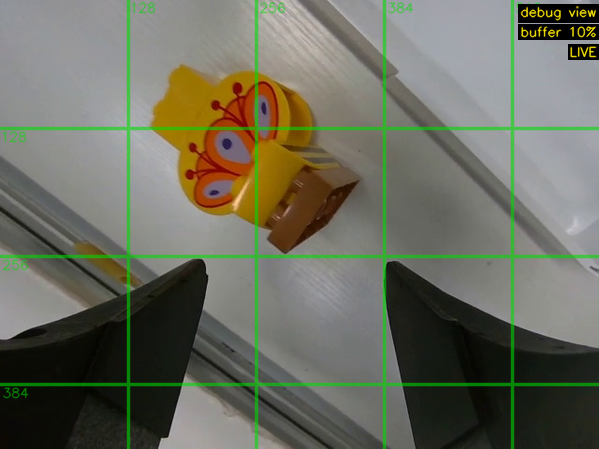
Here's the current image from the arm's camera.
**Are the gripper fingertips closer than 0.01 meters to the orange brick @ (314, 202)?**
nope

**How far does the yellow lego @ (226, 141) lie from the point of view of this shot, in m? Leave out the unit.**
0.152

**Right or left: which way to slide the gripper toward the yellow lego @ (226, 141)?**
left

